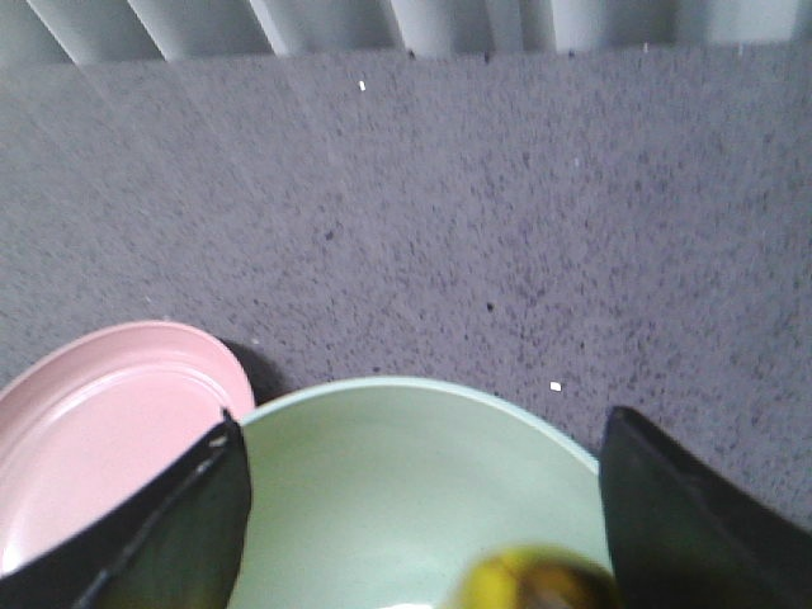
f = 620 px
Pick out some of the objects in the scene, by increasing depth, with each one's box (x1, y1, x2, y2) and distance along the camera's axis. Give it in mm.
1. light green plate: [230, 377, 609, 609], 240 mm
2. pink plate: [0, 321, 254, 575], 362 mm

